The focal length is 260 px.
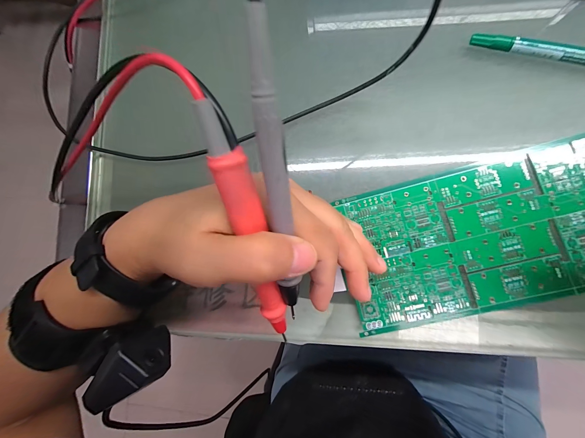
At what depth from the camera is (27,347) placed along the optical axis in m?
0.150

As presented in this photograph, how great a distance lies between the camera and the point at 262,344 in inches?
44.00

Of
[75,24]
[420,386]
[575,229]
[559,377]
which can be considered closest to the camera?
[575,229]

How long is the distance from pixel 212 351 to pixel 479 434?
2.927 ft

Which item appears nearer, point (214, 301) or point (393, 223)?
point (393, 223)

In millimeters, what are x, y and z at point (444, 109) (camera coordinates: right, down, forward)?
(113, -81, 191)

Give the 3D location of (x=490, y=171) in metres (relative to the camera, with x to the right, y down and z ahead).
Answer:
(0.140, -0.034, 0.182)

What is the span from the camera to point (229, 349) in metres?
1.040

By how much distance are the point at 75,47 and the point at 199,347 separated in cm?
98.0

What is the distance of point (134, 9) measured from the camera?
0.903 feet

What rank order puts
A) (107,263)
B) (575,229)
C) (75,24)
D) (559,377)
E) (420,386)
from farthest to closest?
(559,377)
(420,386)
(75,24)
(575,229)
(107,263)

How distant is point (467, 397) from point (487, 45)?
427 millimetres

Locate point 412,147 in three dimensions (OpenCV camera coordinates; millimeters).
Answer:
(90, -54, 194)

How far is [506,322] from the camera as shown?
7.00 inches

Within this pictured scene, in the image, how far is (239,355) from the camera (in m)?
1.056

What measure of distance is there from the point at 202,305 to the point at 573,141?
0.973ft

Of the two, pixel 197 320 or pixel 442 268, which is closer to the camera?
pixel 442 268

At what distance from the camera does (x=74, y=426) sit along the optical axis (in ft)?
0.716

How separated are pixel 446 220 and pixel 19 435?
348 mm

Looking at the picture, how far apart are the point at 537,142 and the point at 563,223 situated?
0.191ft

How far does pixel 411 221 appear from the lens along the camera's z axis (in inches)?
7.37

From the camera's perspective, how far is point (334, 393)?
34.7 centimetres

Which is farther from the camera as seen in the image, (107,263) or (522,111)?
(522,111)
